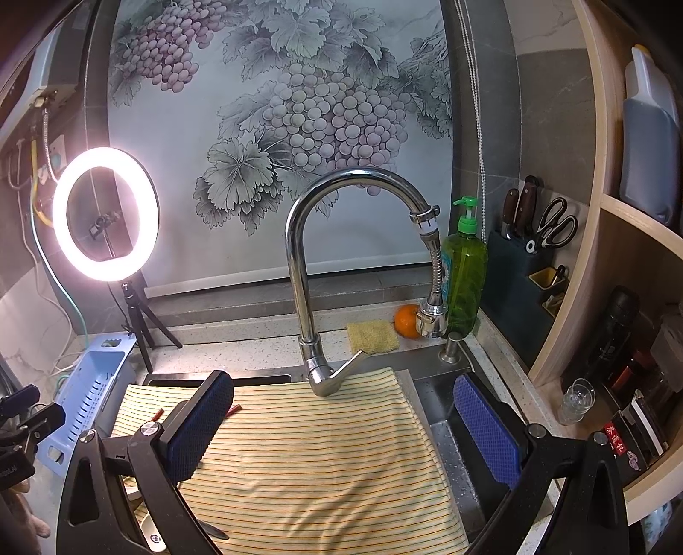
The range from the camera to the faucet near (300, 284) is 13.8 in.
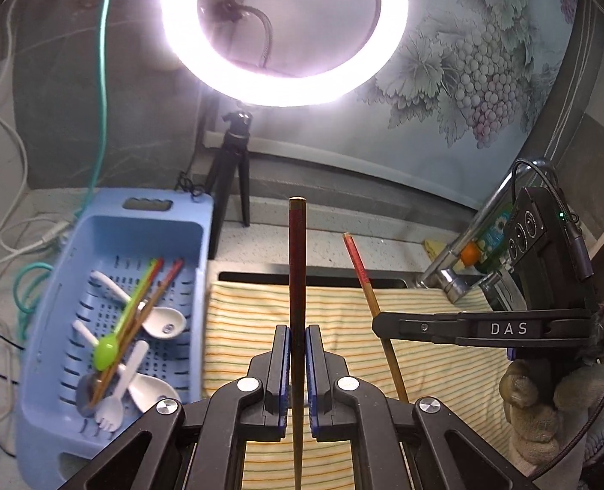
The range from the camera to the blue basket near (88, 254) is 10.5 in.
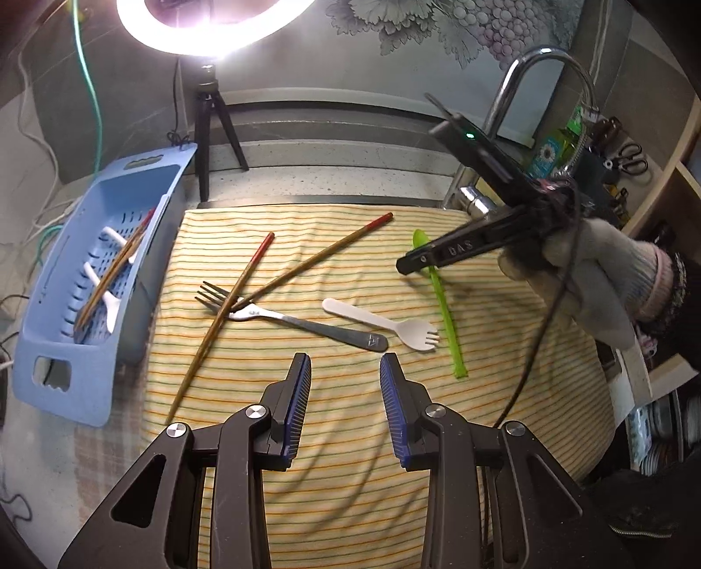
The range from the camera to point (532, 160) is 17.9 in.
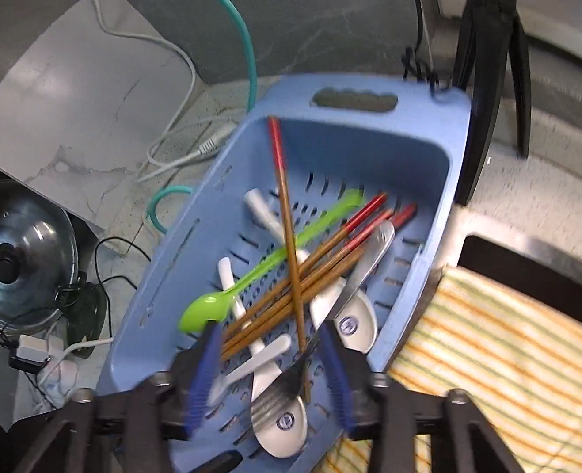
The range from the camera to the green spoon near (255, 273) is 9.1 in.
